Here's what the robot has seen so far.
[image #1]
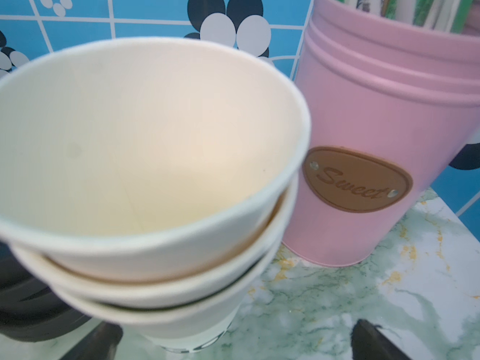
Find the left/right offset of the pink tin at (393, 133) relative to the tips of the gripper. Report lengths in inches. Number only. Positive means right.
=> +2.9
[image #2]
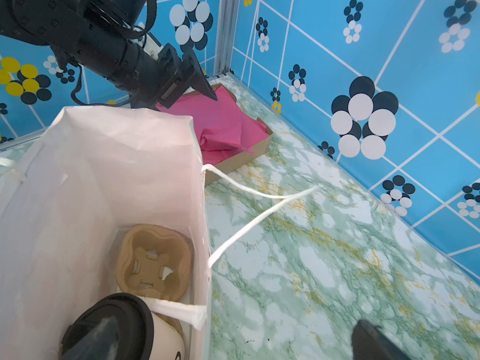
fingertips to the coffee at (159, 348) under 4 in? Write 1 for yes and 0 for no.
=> 0
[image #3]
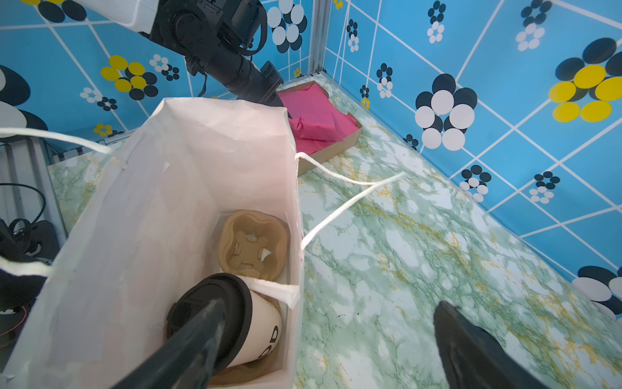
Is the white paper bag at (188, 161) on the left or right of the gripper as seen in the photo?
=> left
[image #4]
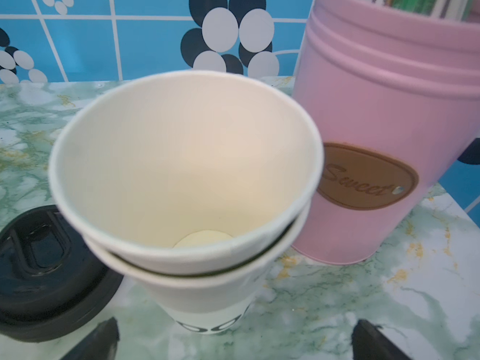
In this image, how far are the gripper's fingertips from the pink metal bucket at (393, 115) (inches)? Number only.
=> 4.2
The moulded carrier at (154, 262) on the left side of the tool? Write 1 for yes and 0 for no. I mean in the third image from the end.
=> 1
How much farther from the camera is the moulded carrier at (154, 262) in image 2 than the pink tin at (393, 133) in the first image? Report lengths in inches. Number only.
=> 11.3
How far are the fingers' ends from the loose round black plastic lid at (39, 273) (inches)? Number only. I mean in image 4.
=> 5.2
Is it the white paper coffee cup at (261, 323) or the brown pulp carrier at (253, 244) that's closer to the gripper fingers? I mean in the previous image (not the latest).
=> white paper coffee cup
